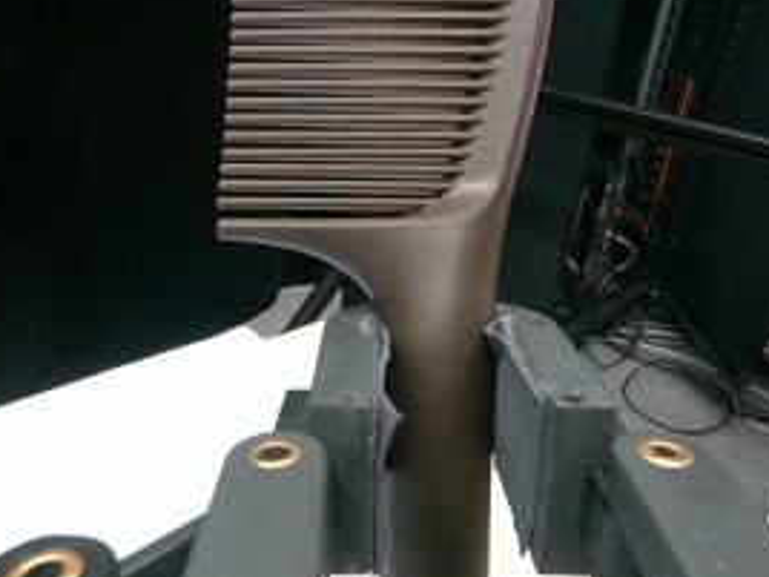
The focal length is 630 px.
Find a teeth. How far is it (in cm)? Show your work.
Position in the image: (360, 70)
Edge pixels: (231, 90), (486, 97)
Size in pixels = sqrt((486 - 231)**2 + (97 - 90)**2) = 255 px
Real size ~ 3.9 cm
Depth = focal length * real size / size in pixels = 630 * 3.9 / 255 = 9.6 cm
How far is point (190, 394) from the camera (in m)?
0.42
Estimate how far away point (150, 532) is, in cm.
32.2
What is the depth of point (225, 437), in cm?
38.8
